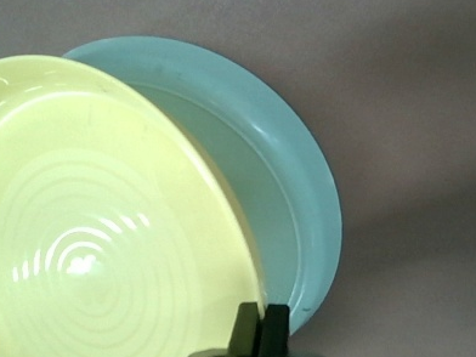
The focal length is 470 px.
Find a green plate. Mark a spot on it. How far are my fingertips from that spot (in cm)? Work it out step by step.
Where the fingertips would meet: at (267, 333), depth ≈ 16.4 cm
Green plate: at (289, 183), depth ≈ 21.0 cm
Forward = object depth - fingertip depth = 21.0 - 16.4 = 4.6 cm
Right of the fingertips ≈ 0.7 cm
Down from the fingertips ≈ -5.0 cm
Straight-line distance = √(forward² + right² + down²) = √(4.6² + 0.7² + (-5.0)²) = 6.8 cm
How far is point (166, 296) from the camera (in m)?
0.18
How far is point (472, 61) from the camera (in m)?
0.18
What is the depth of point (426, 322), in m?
0.23
